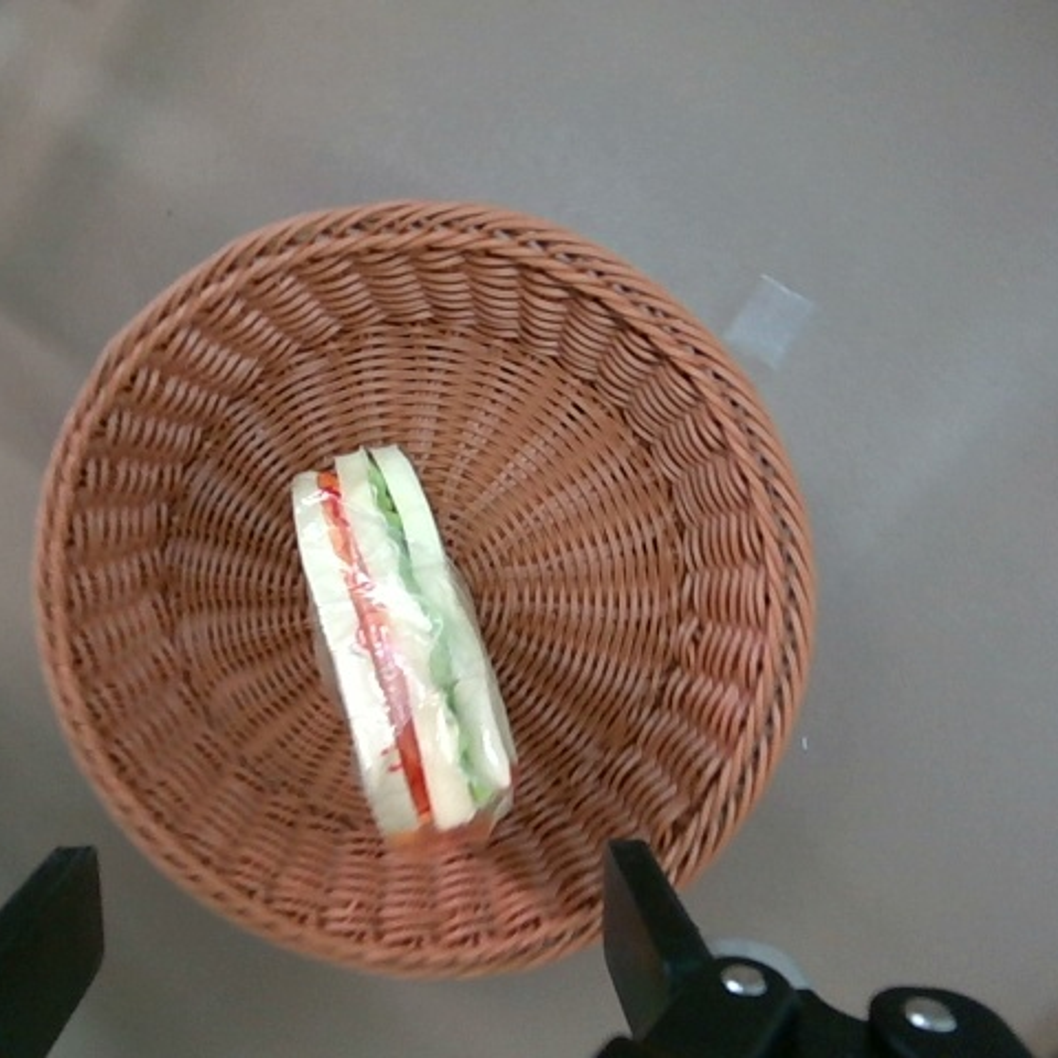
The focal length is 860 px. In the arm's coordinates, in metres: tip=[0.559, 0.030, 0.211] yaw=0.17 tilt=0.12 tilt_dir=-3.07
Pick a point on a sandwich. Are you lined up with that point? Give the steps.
Sandwich: at (397, 651)
Going straight down, the gripper lands at: (414, 648)
Gap right in the picture ≈ -0.005 m
Gap up in the picture ≈ -0.001 m
Picture right, in the arm's axes = (cos(yaw), sin(yaw)) = (cos(0.17), sin(0.17)) = (0.986, 0.169)
Picture up, in the arm's axes = (-sin(yaw), cos(yaw)) = (-0.169, 0.986)
Move = gap right × picture right + gap up × picture up = -0.005 × (0.986, 0.169) + (-0.001) × (-0.169, 0.986) = (-0.005, -0.002) m
Goal = tip + move = (0.559, 0.030) + (-0.005, -0.002) = (0.554, 0.028) m
Distance to move = √((-0.005)² + (-0.002)²) = 0.005 m
Lined up (within 0.02 m)? 0.005 < 0.02, so yes
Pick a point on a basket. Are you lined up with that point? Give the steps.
Basket: at (624, 463)
Going straight down, the gripper lands at: (414, 648)
Gap right in the picture ≈ 0.077 m
Gap up in the picture ≈ 0.054 m
Picture right, in the arm's axes = (cos(yaw), sin(yaw)) = (cos(0.17), sin(0.17)) = (0.986, 0.169)
Picture up, in the arm's axes = (-sin(yaw), cos(yaw)) = (-0.169, 0.986)
Move = gap right × picture right + gap up × picture up = 0.077 × (0.986, 0.169) + 0.054 × (-0.169, 0.986) = (0.067, 0.066) m
Goal = tip + move = (0.559, 0.030) + (0.067, 0.066) = (0.626, 0.096) m
Distance to move = √(0.067² + 0.066²) = 0.094 m
Lined up (within 0.02 m)? 0.094 ≥ 0.02, so no
